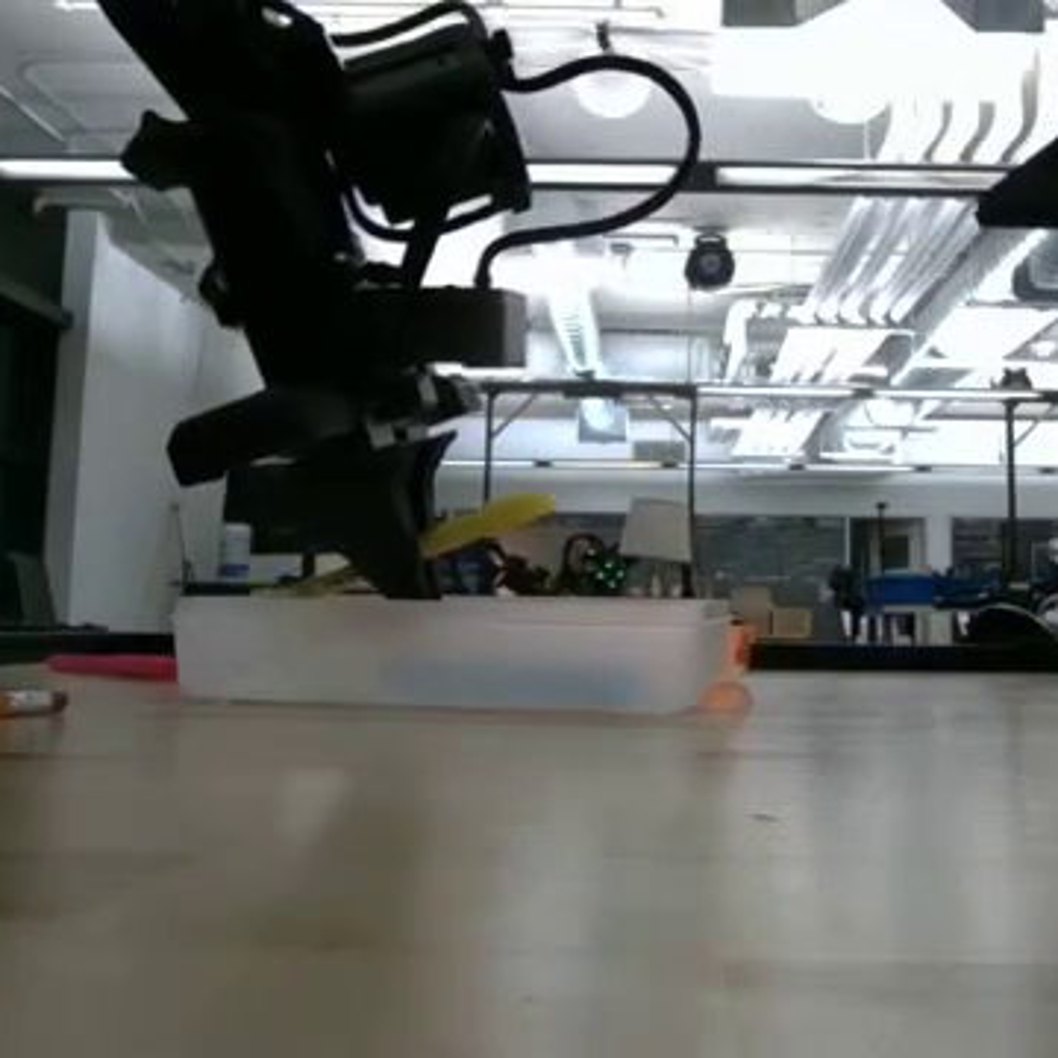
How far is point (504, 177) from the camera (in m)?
0.40
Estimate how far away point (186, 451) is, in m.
0.32
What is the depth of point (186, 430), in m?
0.32
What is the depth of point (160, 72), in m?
0.38
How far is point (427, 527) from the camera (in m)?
0.42
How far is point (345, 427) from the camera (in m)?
0.33
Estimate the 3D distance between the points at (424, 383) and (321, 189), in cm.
10.2
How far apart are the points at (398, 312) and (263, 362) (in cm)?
6.1
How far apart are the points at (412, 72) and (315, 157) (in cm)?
5.1
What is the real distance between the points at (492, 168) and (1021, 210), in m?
0.28
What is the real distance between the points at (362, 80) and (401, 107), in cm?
2.3
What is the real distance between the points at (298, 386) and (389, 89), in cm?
13.8
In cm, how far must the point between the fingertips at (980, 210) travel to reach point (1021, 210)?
2.1
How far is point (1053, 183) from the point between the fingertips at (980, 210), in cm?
3.9
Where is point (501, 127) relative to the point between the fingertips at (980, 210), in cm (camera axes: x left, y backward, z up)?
23.4, 13.2, -1.1
